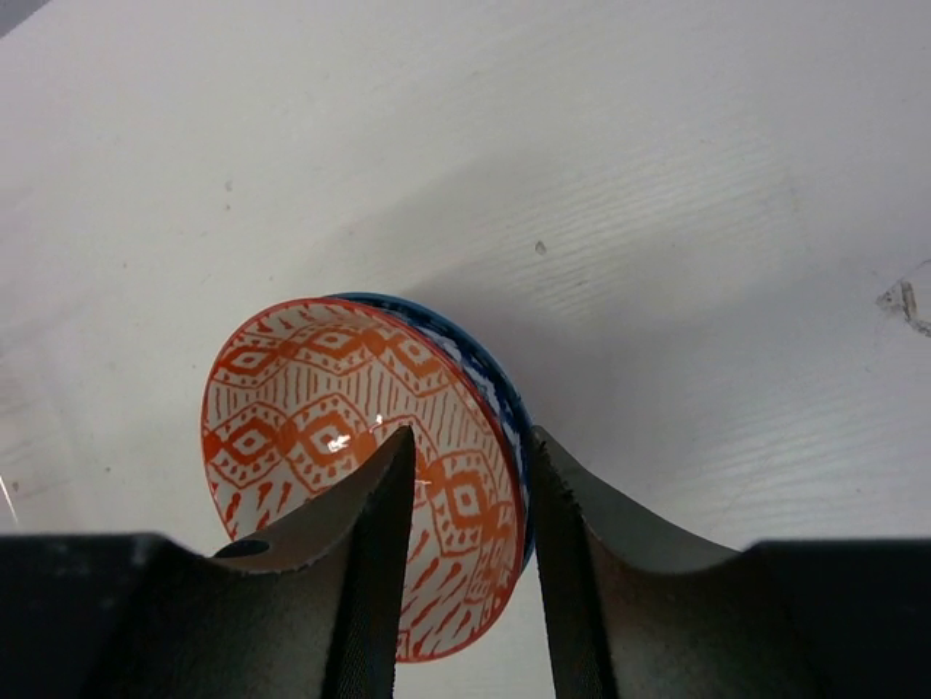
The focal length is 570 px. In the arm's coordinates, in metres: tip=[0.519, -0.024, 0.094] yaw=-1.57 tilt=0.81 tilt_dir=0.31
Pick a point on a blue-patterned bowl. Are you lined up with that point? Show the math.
Blue-patterned bowl: at (489, 379)
Going straight down, the gripper lands at: (536, 382)
Gap right in the image ≈ 0.003 m
Gap up in the image ≈ 0.012 m
Image right, in the arm's axes = (cos(yaw), sin(yaw)) = (cos(-1.57), sin(-1.57)) = (0.001, -1.000)
Image up, in the arm's axes = (-sin(yaw), cos(yaw)) = (1.000, 0.001)
Move = gap right × image right + gap up × image up = 0.003 × (0.001, -1.000) + 0.012 × (1.000, 0.001) = (0.012, -0.003) m
Target = tip + move = (0.519, -0.024) + (0.012, -0.003) = (0.531, -0.027) m
Distance to move = √(0.012² + (-0.003)²) = 0.012 m
Lined up (within 0.02 m)? 0.012 < 0.02, so yes
